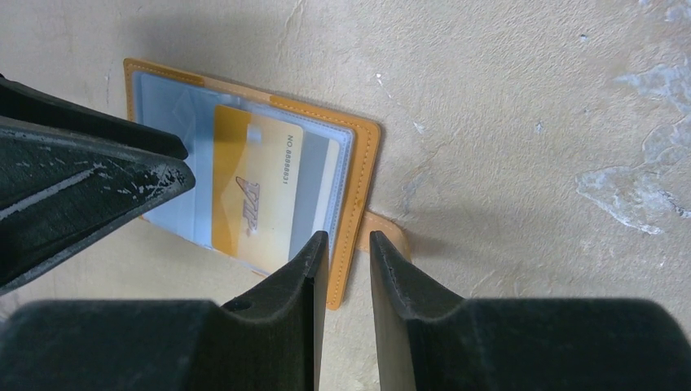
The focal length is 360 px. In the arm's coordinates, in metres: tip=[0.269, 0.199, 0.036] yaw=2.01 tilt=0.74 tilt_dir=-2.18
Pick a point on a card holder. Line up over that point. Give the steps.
Card holder: pixel (176, 98)
Spot straight below the gripper: (371, 219)
Gap right in the image ≈ -0.112 m
Gap up in the image ≈ 0.058 m
Image right, in the arm's axes = (cos(yaw), sin(yaw)) = (cos(2.01), sin(2.01)) = (-0.425, 0.905)
Image up, in the arm's axes = (-sin(yaw), cos(yaw)) = (-0.905, -0.425)
Move = gap right · image right + gap up · image up = -0.112 · (-0.425, 0.905) + 0.058 · (-0.905, -0.425) = (-0.005, -0.126) m
Target = tip + move = (0.269, 0.199) + (-0.005, -0.126) = (0.264, 0.073) m
Distance to move = √((-0.005)² + (-0.126)²) = 0.126 m
Lined up before moving (within 0.02 m)? 0.126 ≥ 0.02, so no
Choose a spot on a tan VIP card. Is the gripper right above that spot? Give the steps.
Tan VIP card: pixel (257, 142)
Spot straight below the gripper: (371, 219)
Gap right in the image ≈ -0.061 m
Gap up in the image ≈ 0.035 m
Image right, in the arm's axes = (cos(yaw), sin(yaw)) = (cos(2.01), sin(2.01)) = (-0.425, 0.905)
Image up, in the arm's axes = (-sin(yaw), cos(yaw)) = (-0.905, -0.425)
Move = gap right · image right + gap up · image up = -0.061 · (-0.425, 0.905) + 0.035 · (-0.905, -0.425) = (-0.006, -0.070) m
Target = tip + move = (0.269, 0.199) + (-0.006, -0.070) = (0.263, 0.129) m
Distance to move = √((-0.006)² + (-0.070)²) = 0.070 m
Lined up (within 0.02 m)? 0.070 ≥ 0.02, so no
